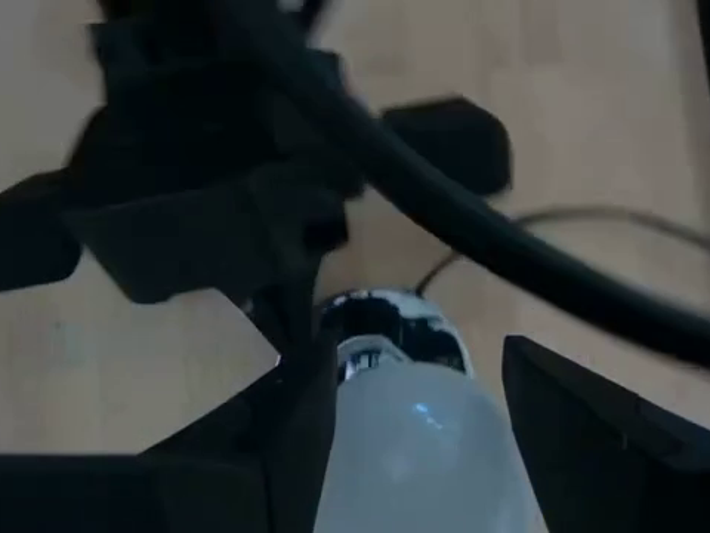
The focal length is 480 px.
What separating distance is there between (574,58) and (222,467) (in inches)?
11.46

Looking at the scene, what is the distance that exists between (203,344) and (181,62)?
0.500ft

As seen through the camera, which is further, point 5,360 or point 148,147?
point 5,360

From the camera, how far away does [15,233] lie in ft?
0.548

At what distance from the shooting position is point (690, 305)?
9.98 inches

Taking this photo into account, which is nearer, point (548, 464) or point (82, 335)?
point (548, 464)

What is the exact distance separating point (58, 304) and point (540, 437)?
0.248 m

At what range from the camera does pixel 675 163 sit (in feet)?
0.852

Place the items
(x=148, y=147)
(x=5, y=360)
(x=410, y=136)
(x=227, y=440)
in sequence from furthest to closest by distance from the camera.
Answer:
(x=5, y=360) > (x=410, y=136) > (x=148, y=147) > (x=227, y=440)

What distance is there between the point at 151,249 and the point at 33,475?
91 mm

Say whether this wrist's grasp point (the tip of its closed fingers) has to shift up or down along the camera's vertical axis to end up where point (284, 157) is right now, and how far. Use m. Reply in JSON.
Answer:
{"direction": "up", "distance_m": 0.043}

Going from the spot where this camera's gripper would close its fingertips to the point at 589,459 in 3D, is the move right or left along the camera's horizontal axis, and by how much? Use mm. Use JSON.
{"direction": "right", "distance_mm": 20}

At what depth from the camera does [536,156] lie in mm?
260

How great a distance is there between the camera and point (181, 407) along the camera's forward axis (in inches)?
9.66

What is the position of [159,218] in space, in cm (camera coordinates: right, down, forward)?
(-4.6, -1.1, 11.4)

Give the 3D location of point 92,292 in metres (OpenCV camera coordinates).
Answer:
(-0.134, 0.013, 0.250)

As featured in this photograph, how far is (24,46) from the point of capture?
0.263 metres

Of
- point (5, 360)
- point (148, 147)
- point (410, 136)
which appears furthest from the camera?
point (5, 360)

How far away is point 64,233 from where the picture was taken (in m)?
0.168

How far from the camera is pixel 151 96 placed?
12.9 cm

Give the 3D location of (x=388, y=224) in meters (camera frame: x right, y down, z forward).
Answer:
(0.018, -0.022, 0.255)

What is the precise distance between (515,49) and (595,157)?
0.075 metres

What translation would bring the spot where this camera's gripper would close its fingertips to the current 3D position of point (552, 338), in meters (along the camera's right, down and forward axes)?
(0.091, 0.019, 0.143)

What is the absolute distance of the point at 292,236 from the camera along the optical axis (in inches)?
4.81

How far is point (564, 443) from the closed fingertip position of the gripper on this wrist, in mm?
39

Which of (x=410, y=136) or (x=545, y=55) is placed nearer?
(x=410, y=136)

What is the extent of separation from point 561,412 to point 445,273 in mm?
179
